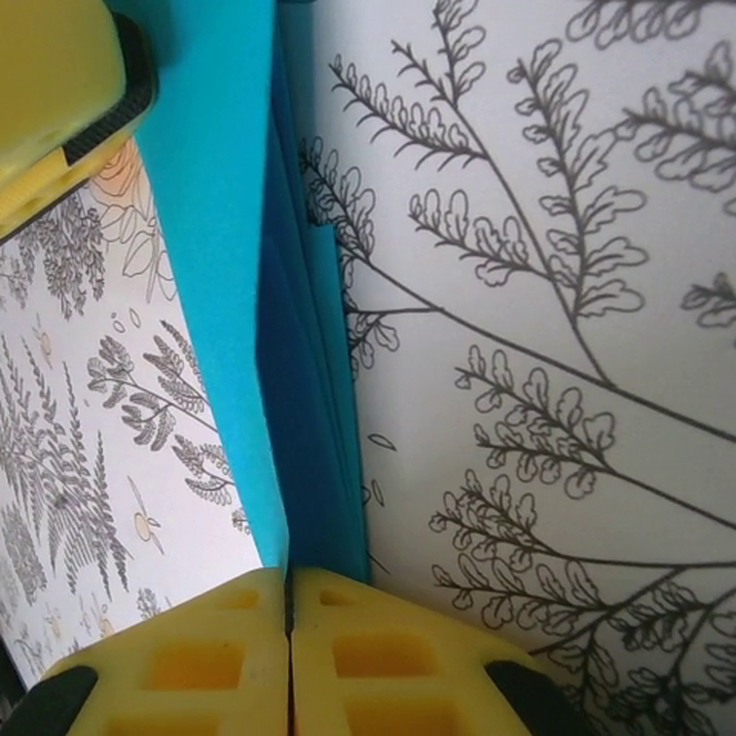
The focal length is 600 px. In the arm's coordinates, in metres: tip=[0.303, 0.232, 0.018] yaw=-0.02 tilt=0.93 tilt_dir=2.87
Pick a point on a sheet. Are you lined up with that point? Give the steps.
Sheet: pixel (82, 479)
Going straight down, the gripper lands at: (330, 575)
Gap right in the image ≈ -0.118 m
Gap up in the image ≈ -0.023 m (measured parallel to the ground, though from here the point appears above the landing spot)
Image right, in the arm's axes = (cos(yaw), sin(yaw)) = (cos(-0.02), sin(-0.02)) = (1.000, -0.020)
Image up, in the arm's axes = (-sin(yaw), cos(yaw)) = (0.020, 1.000)
Move = gap right × image right + gap up × image up = -0.118 × (1.000, -0.020) + (-0.023) × (0.020, 1.000) = (-0.118, -0.021) m
New position = tip + move = (0.303, 0.232) + (-0.118, -0.021) = (0.185, 0.211) m
Distance to move = √((-0.118)² + (-0.021)²) = 0.120 m
Lined up (within 0.02 m)? 0.120 ≥ 0.02, so no
